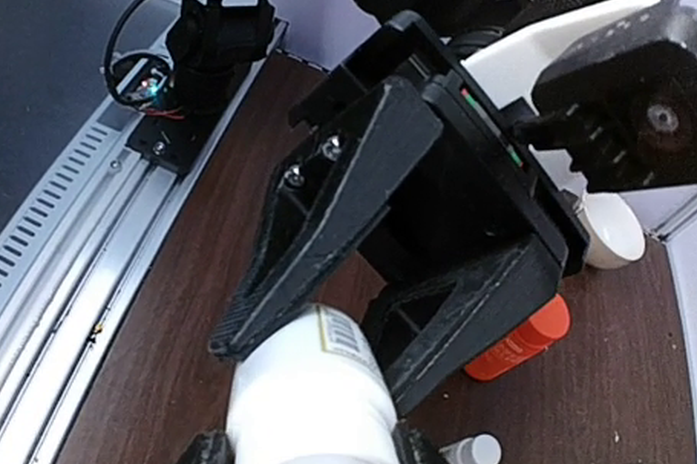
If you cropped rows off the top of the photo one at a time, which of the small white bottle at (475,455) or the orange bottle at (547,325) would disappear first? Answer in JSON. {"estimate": "the orange bottle"}
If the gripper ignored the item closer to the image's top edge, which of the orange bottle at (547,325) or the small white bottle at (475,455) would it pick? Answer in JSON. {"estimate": "the small white bottle"}
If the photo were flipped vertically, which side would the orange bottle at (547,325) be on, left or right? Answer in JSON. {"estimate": "right"}
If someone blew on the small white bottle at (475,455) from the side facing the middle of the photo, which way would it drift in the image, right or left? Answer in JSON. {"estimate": "right"}
